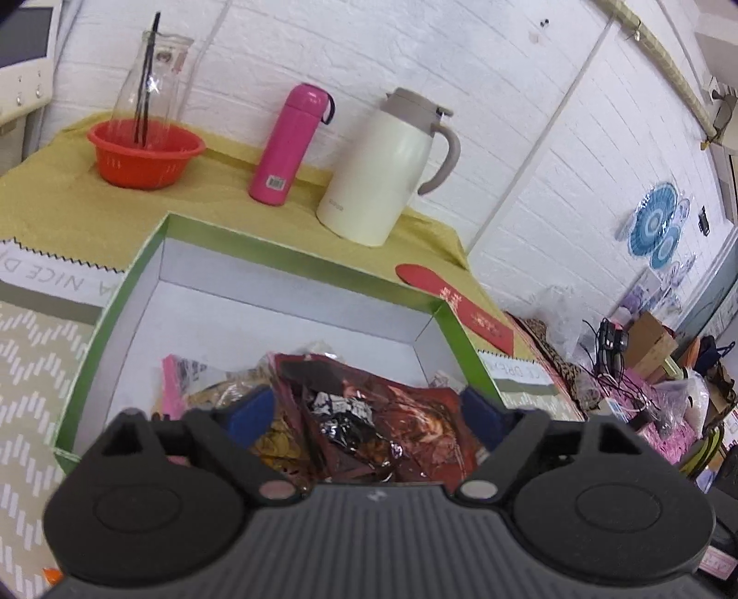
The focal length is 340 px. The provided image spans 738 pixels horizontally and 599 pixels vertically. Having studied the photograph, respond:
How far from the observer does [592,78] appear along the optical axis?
0.550m

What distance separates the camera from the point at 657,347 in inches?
44.25

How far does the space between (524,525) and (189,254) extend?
0.955 feet

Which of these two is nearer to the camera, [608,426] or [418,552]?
[418,552]

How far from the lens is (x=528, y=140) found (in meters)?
0.639

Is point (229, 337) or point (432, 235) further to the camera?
point (432, 235)

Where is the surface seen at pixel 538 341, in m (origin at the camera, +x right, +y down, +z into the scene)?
(0.424, 0.093, 0.850)

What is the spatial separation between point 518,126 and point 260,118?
513 mm

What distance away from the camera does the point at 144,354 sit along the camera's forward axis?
20.2cm

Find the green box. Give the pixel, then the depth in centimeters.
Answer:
(295,258), 28.5 centimeters

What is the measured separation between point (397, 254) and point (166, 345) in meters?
0.445

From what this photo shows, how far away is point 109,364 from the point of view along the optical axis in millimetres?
152

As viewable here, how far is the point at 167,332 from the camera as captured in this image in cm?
22.8

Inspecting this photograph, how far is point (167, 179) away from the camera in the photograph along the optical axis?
0.380 m

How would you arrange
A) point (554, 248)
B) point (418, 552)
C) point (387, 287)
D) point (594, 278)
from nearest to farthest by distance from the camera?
point (418, 552) < point (387, 287) < point (554, 248) < point (594, 278)

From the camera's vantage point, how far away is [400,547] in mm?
46

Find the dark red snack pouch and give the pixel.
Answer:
(392, 424)

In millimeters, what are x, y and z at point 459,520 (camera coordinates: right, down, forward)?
(14, 38, 52)

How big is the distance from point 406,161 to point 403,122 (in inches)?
2.40
